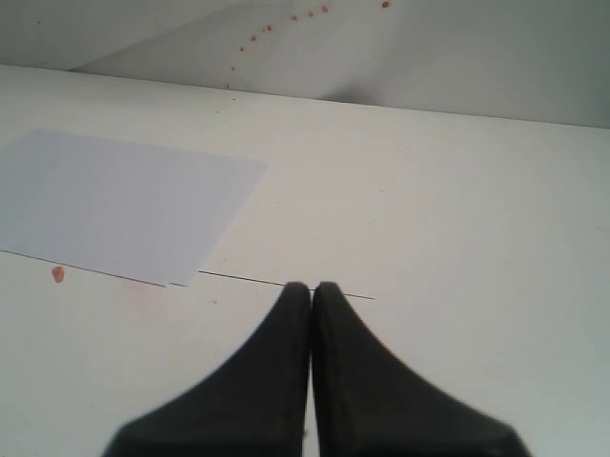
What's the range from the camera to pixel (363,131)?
621 mm.
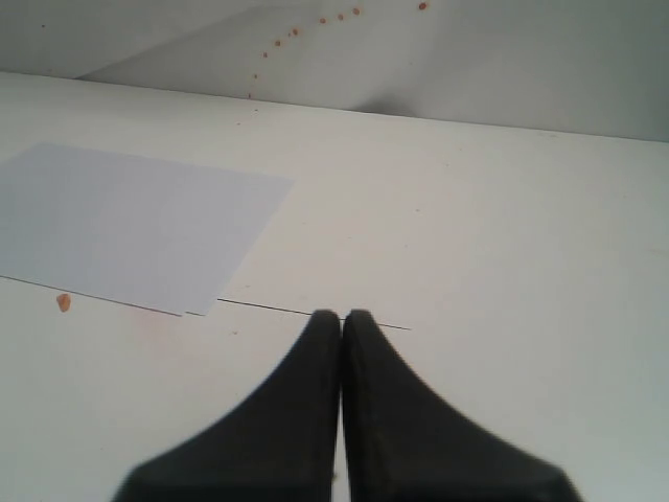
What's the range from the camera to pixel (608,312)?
390 mm.
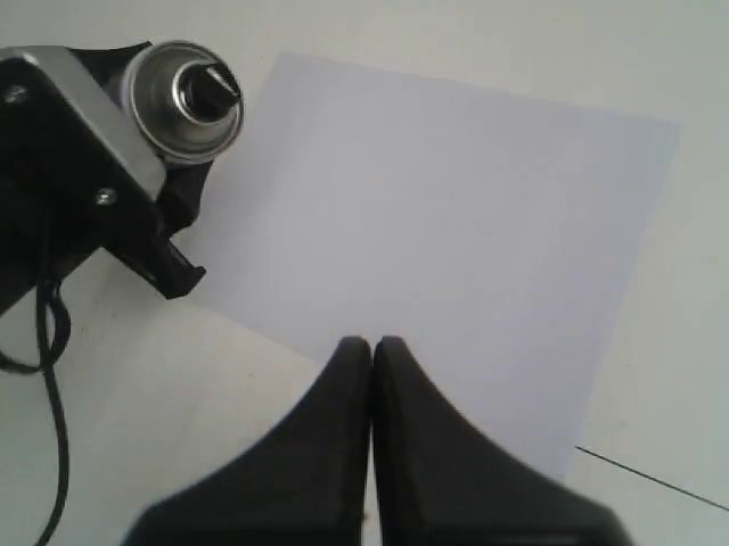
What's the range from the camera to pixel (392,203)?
389 mm.
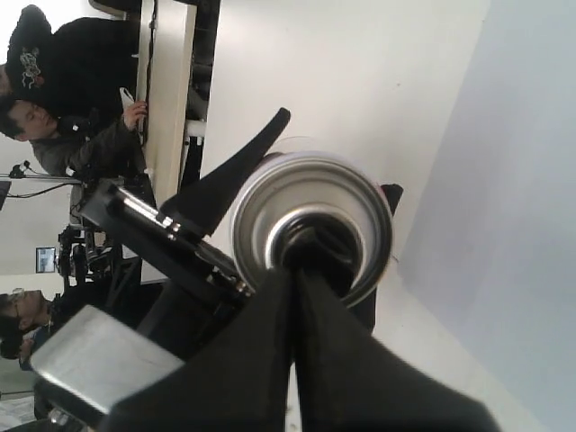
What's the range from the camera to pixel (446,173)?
297 mm.
